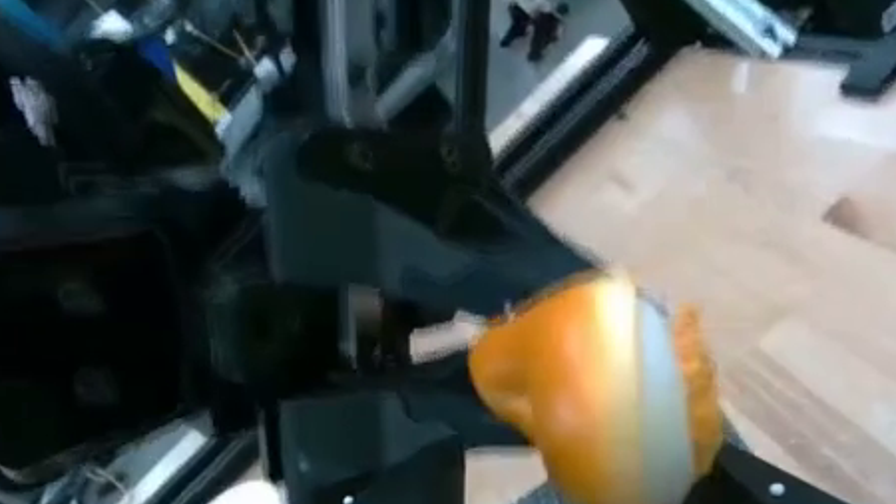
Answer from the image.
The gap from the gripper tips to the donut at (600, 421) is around 3.2 centimeters.
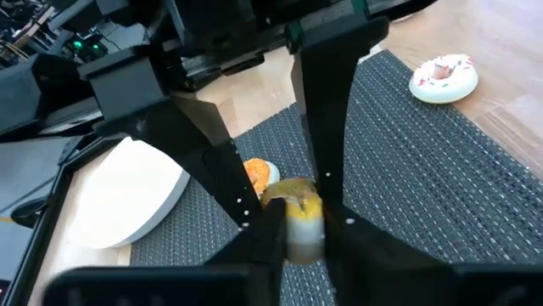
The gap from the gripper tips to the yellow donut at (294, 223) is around 2.1 centimeters.
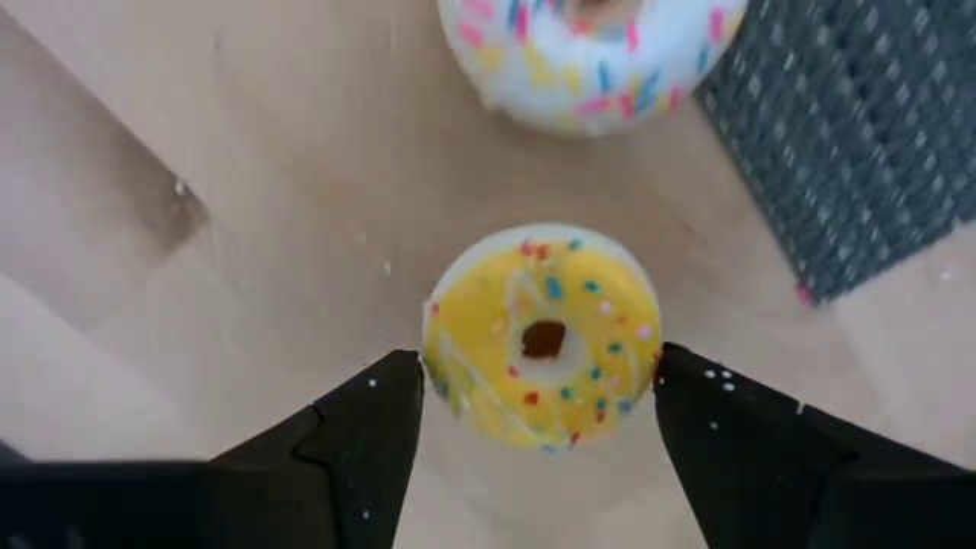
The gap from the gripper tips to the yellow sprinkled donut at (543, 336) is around 1.5 centimeters.
